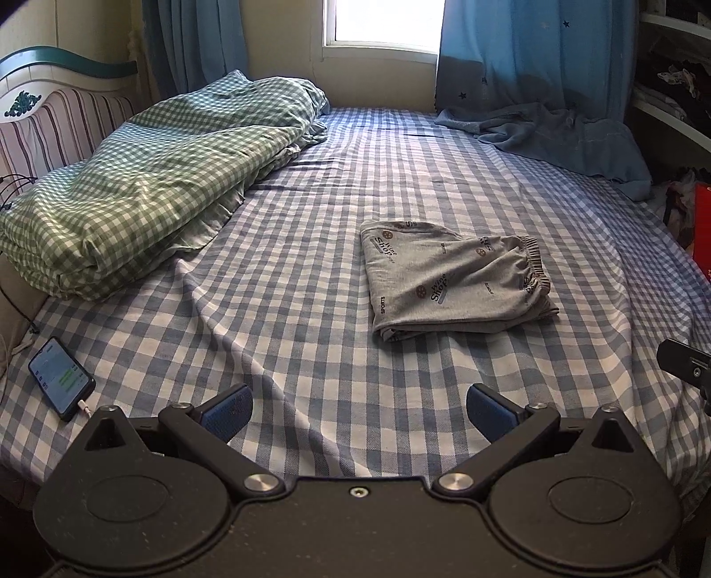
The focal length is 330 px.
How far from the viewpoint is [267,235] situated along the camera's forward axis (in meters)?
0.57

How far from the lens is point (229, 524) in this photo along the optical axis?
0.155ft

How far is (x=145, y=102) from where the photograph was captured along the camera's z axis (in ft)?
3.57

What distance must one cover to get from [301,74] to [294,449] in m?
1.43

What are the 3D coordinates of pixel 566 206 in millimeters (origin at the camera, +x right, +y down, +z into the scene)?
(545, -265, 726)

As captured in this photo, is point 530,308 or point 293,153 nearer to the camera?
point 530,308

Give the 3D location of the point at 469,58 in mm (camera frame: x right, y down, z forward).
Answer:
(468, -1059, 1066)

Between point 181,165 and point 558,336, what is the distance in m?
0.74

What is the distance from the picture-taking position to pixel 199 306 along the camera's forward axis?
1.368 feet

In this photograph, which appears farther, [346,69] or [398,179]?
[346,69]

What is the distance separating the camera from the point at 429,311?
1.368 feet

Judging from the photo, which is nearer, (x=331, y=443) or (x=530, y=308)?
(x=331, y=443)

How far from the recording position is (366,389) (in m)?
0.36

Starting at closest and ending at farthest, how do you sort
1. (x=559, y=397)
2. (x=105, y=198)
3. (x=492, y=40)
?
(x=559, y=397), (x=105, y=198), (x=492, y=40)

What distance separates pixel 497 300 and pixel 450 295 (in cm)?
6.6

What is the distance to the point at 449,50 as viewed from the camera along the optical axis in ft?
3.35

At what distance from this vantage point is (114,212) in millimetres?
395

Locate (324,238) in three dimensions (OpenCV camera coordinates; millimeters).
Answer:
(-61, -120, 567)

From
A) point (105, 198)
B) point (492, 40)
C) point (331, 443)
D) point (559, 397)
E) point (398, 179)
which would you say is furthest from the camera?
point (492, 40)

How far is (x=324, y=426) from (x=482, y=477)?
0.28 meters

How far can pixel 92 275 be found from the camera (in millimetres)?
368

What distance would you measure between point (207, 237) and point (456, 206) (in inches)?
19.86

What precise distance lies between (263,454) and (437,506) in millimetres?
293
